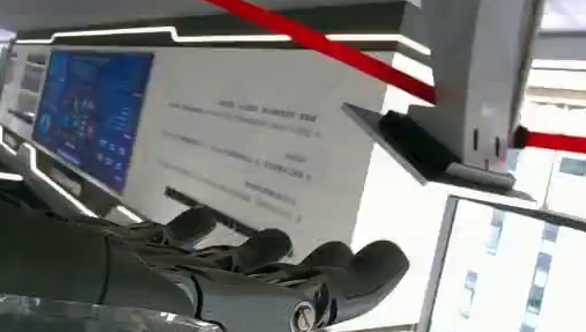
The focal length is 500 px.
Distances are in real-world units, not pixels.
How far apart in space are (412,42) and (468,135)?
7.302 ft

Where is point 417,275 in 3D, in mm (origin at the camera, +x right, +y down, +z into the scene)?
(899, 793, 3745)

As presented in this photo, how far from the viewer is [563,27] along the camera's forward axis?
9.586 feet

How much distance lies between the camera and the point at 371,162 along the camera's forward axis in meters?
3.11

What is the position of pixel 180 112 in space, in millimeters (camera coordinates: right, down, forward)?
(-1062, -502, 4650)

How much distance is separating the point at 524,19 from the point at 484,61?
27.4 cm

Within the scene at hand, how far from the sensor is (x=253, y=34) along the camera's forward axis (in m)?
4.07

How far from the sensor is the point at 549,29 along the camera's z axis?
3.00m

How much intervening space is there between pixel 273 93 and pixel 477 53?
107.42 inches

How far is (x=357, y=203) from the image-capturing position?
10.264ft

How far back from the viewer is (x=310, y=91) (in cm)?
353.6

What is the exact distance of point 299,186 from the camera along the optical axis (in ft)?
11.40

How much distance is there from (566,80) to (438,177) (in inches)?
111.92

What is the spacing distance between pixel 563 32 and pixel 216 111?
2616 mm

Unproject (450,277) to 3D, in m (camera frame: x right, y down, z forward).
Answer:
(1.178, 0.832, 3.898)

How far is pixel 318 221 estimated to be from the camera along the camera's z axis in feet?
10.91

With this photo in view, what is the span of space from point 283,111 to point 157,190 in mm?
1742

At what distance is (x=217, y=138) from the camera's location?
13.817 feet
